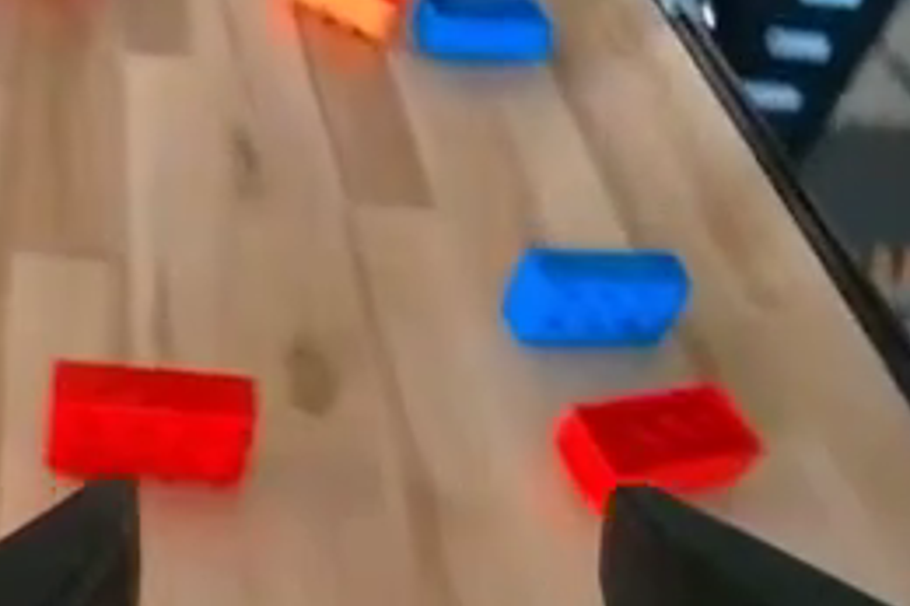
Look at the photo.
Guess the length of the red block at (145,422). 6.0 cm
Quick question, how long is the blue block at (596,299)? 6.9 cm
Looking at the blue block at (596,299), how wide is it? 3.6 cm
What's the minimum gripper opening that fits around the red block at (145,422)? 3.6 cm
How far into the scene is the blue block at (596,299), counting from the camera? 42.8 cm
